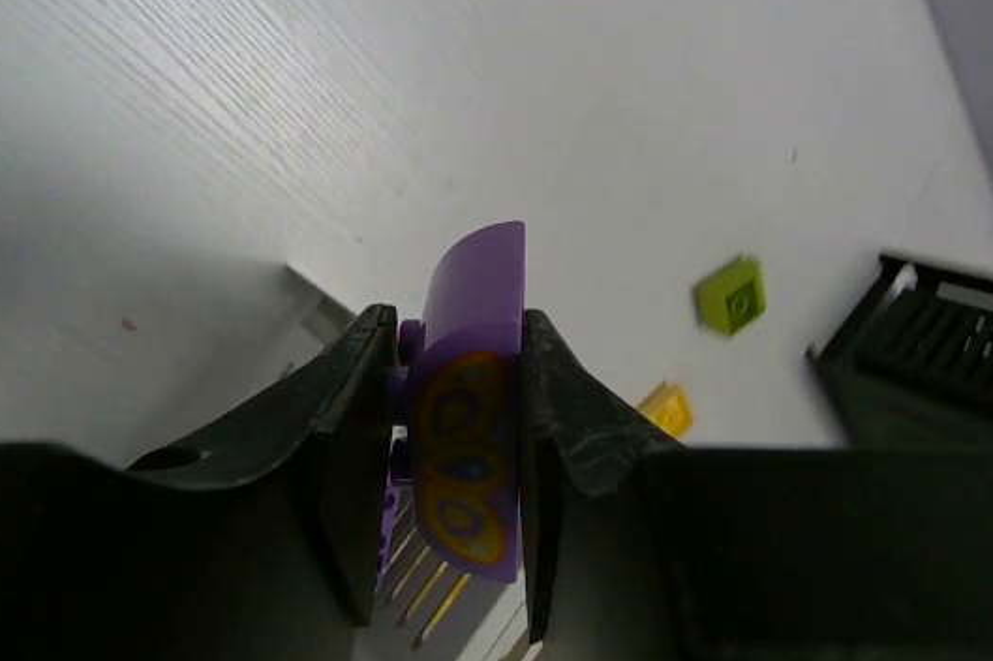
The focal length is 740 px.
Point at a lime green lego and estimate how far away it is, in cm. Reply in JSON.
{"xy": [729, 301], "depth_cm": 45.5}
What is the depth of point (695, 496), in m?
0.03
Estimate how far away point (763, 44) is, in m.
0.45
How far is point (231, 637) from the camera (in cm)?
5.9
